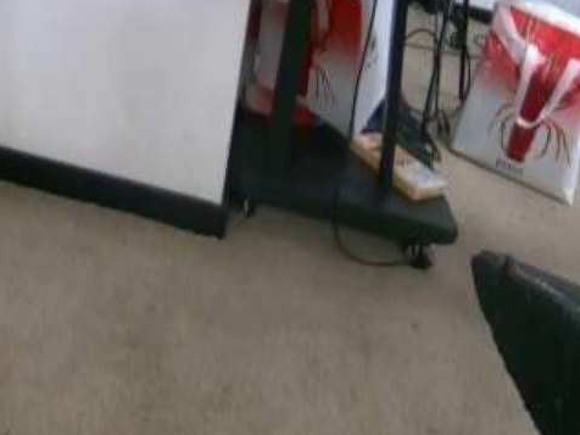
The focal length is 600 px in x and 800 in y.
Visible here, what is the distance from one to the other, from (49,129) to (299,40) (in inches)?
17.23

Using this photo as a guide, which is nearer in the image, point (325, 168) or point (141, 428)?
point (141, 428)

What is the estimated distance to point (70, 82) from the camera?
0.928 m

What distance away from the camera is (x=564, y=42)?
1.464 m

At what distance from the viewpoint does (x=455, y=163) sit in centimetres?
156.4

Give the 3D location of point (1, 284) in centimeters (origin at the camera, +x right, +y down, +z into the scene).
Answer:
(-40.9, 7.3, 79.0)

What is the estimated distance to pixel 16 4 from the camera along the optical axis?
0.880 metres

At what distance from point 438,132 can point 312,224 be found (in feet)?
2.207

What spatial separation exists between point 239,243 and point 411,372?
12.67 inches

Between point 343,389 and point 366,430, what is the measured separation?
0.201 ft

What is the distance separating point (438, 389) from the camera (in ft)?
2.931

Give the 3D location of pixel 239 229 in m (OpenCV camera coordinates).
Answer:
(-0.089, 0.020, 1.063)

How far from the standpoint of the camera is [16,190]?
965 millimetres

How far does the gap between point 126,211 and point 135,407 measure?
37.0cm

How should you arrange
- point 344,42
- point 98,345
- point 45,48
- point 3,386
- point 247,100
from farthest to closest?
point 247,100 > point 344,42 > point 45,48 > point 98,345 > point 3,386

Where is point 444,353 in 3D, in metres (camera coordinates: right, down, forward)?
(0.233, 0.161, 0.964)

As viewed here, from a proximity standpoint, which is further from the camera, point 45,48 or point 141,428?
point 45,48

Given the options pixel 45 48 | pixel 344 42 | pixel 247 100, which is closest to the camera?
pixel 45 48

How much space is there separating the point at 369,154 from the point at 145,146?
457mm

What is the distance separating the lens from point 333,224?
3.828ft

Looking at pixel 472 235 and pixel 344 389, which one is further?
pixel 472 235

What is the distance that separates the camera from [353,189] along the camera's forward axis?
1122 mm

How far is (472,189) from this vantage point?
1473mm
